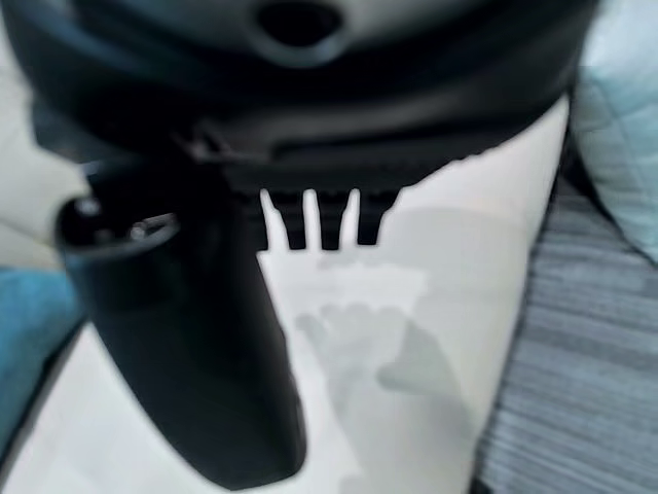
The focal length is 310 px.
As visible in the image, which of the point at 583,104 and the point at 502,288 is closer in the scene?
the point at 502,288

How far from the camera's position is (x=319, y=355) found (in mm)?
255

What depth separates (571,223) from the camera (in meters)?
0.592

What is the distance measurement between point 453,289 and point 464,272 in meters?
0.018

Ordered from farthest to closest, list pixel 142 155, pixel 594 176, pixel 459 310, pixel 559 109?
pixel 594 176
pixel 559 109
pixel 459 310
pixel 142 155

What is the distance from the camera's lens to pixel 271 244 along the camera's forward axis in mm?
330

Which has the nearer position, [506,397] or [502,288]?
[502,288]

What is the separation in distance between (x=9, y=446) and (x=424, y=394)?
0.475 m

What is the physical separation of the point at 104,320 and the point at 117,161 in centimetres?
3.3

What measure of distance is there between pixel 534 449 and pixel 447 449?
0.376m

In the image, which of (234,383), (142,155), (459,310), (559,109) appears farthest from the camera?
(559,109)

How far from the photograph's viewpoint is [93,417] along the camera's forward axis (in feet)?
1.126

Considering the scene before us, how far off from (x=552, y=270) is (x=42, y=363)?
2.573 ft

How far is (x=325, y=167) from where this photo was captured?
0.066 meters

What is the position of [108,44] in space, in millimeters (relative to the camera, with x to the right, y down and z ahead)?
(-30, -29, 42)

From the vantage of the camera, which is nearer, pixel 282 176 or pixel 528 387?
pixel 282 176

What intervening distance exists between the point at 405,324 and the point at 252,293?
184 mm

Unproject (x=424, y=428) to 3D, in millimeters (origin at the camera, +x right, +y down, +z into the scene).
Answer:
(68, 123, 223)

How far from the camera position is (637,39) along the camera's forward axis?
310 millimetres

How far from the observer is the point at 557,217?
60.6 centimetres

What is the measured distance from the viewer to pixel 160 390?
78mm

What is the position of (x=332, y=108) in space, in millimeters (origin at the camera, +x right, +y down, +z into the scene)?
(1, -24, 51)

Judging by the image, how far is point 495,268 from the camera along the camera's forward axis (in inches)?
10.50
